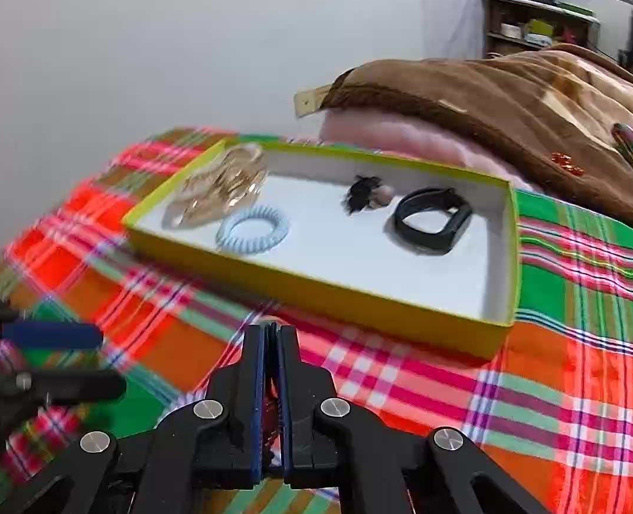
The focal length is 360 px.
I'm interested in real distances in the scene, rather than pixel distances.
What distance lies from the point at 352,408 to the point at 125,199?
0.339m

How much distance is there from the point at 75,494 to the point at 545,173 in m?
0.477

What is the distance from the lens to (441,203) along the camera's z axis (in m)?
0.281

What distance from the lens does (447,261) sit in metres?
0.242

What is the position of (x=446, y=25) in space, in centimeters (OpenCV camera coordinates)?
(71.3, -116.3, 150.9)

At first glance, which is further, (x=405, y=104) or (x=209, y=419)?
(x=405, y=104)

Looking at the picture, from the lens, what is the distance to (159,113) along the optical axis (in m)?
0.882

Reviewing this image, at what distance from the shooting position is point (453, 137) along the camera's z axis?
1.369ft

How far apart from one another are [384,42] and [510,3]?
1.175m

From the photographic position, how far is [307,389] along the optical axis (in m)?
0.089

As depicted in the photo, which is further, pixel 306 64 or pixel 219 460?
pixel 306 64

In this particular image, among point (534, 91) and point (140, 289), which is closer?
point (140, 289)

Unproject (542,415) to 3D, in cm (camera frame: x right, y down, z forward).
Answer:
(12.3, 8.3, 15.3)

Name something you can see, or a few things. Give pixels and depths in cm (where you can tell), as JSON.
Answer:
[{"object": "small black clip", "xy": [364, 195], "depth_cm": 28.9}, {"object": "pale blue spiral tie", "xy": [253, 231]}, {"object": "black band", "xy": [431, 219]}, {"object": "yellow-green tray", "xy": [328, 287], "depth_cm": 19.6}]

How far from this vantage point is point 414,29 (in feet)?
4.518

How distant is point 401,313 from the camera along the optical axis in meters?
0.185

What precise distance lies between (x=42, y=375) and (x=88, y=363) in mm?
90

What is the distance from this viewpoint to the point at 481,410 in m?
0.162
